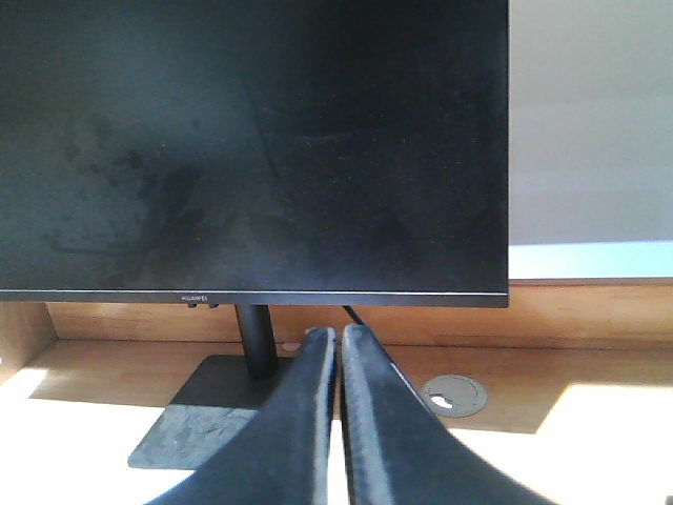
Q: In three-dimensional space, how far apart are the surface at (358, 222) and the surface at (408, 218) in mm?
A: 42 mm
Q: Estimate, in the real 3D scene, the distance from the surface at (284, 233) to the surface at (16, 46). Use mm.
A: The distance is about 276 mm.
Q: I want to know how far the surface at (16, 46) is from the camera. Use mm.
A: 443 mm.
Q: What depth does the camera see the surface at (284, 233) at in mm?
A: Depth: 449 mm.
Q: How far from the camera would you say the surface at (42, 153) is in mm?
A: About 473 mm from the camera.
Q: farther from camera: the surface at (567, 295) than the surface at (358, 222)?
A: yes
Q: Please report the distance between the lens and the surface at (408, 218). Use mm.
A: Looks like 418 mm.
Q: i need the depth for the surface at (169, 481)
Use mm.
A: I'd say 467 mm.
